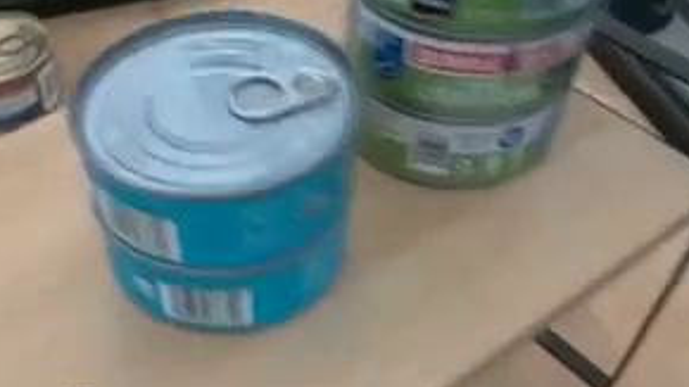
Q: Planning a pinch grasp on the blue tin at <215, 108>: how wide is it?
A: Roughly 3.0 in.
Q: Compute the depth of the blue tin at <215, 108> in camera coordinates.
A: Roughly 8.7 in.
